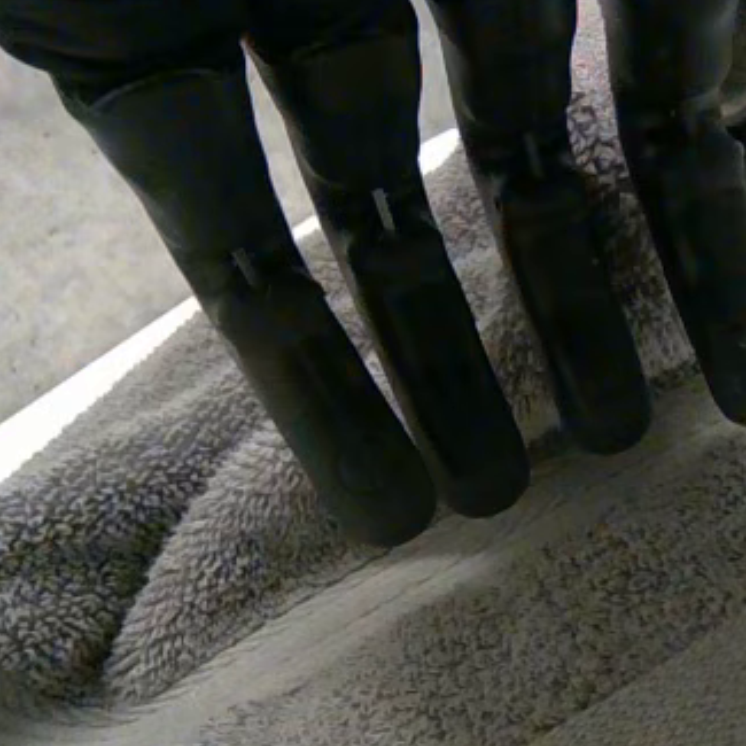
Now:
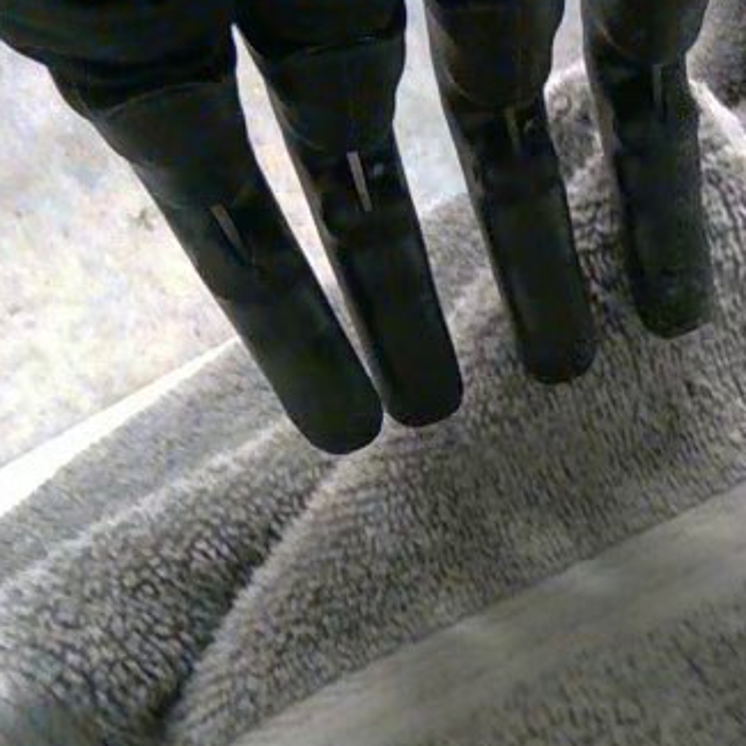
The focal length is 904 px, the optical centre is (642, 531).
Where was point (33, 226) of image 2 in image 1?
[61, 145]
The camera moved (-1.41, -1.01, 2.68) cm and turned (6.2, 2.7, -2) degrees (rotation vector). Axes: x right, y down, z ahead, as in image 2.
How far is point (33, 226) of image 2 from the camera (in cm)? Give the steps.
Same point in image 1: (61, 145)
Lens distortion: too large to triangulate
Estimated depth: about 62.0 cm
